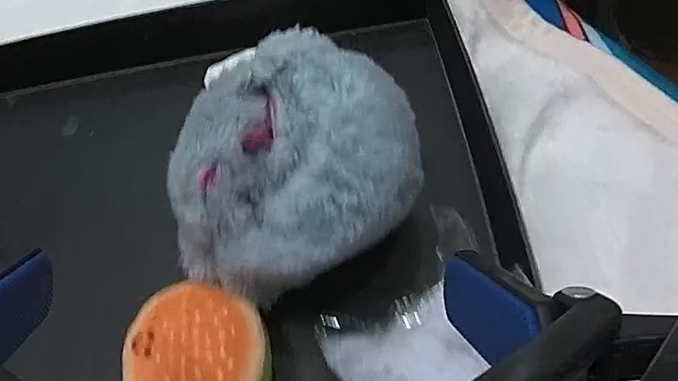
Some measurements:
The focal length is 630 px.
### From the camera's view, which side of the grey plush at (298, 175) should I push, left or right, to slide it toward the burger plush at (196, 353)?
right

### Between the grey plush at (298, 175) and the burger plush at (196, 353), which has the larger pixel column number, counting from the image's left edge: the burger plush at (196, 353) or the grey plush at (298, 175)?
the grey plush

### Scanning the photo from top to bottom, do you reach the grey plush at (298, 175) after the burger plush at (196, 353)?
no

